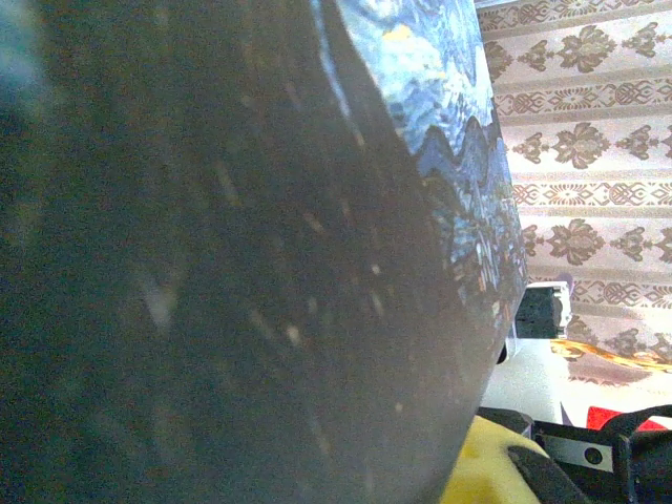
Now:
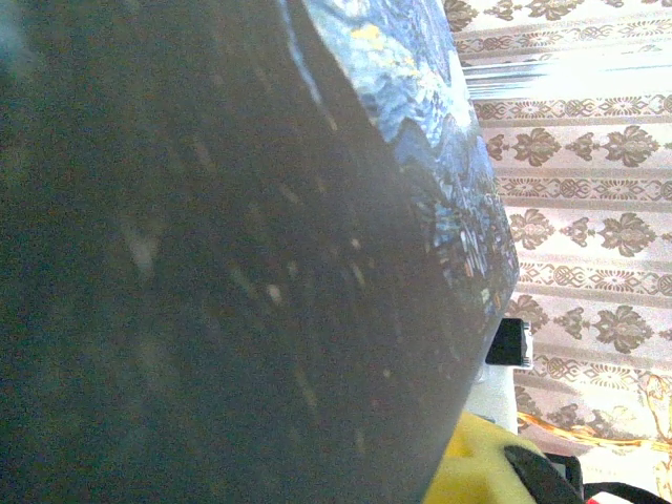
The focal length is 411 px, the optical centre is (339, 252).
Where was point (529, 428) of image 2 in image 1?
[585, 357]
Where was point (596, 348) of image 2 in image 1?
[660, 269]
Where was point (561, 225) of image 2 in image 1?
[617, 137]
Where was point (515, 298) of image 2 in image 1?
[565, 224]
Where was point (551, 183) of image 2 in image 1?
[605, 90]
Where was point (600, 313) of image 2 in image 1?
[663, 231]
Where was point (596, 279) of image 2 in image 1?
[660, 194]
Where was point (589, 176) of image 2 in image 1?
[652, 76]
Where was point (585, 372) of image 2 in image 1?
[646, 295]
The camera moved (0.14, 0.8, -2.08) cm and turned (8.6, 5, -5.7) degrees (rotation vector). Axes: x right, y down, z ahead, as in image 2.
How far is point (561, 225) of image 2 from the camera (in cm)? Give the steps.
Same point in image 1: (617, 137)
Lens distortion: small
Without the rotation = (617, 137) rotated by (-8.6, -5, 5.7) degrees = (568, 229)
Shift in x = 568 - 561 = 7 px, too small to triangulate
Estimated depth: about 64.6 cm
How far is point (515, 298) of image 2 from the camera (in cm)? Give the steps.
Same point in image 1: (565, 224)
Lens distortion: small
Without the rotation = (565, 224) rotated by (-8.6, -5, 5.7) degrees = (520, 306)
Shift in y = 306 - 298 = 8 px, too small to triangulate
Estimated depth: about 65.1 cm
